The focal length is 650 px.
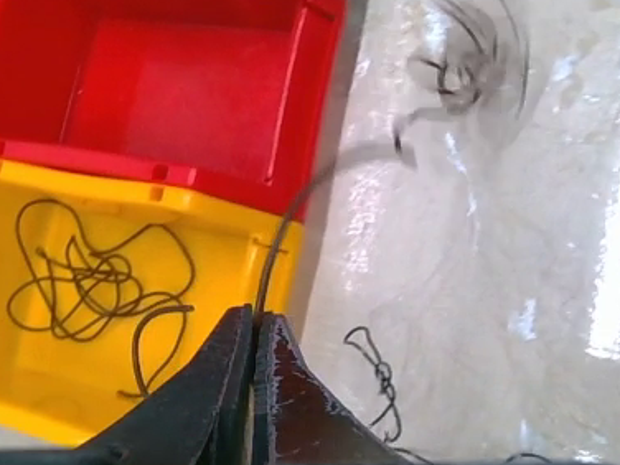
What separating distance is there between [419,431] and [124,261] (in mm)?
184

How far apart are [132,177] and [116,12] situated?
5.69 inches

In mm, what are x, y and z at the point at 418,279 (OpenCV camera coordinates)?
(55, 24, 332)

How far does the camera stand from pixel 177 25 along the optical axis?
380 mm

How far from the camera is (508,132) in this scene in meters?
0.33

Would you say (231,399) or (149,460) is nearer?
(149,460)

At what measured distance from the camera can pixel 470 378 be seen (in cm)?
31.9

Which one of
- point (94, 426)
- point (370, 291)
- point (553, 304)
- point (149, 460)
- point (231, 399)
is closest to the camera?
point (149, 460)

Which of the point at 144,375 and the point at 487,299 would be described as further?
the point at 144,375

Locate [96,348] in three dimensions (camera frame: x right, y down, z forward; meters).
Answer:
(-0.121, 0.065, 0.360)

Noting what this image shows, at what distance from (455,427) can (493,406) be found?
0.02 metres

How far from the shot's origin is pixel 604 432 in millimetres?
303

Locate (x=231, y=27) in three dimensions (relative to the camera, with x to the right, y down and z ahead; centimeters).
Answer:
(-4.6, -12.0, 37.1)

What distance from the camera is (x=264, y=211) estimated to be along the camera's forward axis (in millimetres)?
306

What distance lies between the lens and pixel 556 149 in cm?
32.6

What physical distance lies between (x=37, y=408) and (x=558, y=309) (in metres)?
0.25

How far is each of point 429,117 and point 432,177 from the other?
0.106 ft

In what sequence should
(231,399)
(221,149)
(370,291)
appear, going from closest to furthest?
(231,399) → (370,291) → (221,149)

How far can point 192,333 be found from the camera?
0.35 m

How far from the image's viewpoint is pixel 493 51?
34.0 centimetres

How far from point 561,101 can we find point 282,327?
255 millimetres

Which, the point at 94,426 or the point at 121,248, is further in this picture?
the point at 121,248

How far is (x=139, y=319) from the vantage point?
35.8 cm
